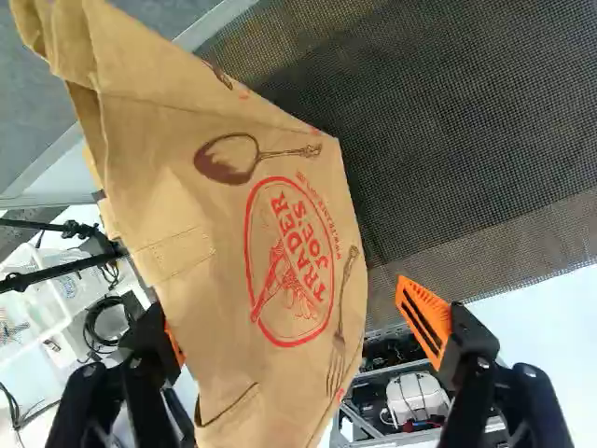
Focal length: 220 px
- Which of the spot at (88,275) and the spot at (555,304) is at the greater distance from the camera?
A) the spot at (555,304)
B) the spot at (88,275)
- A
- Which of the spot at (556,128) and the spot at (230,36) is at the greater distance from the camera?
A) the spot at (230,36)
B) the spot at (556,128)
- A
- does the spot at (60,88) sit further than 8.3in away from the lens
A) Yes
B) No
- A
- Not the pixel distance, the real one: how far is the spot at (475,279) from the spot at (60,88)?
A) 32.4in
B) 20.2in
- A
- Say the depth of the spot at (368,131).
A) 36.3in
B) 15.0in
C) 56.6in
D) 23.3in
- B
- Checking: how far is the spot at (475,279) from my camera right now?
A) 9.7in
B) 6.2in
C) 3.9in
D) 15.3in
- D
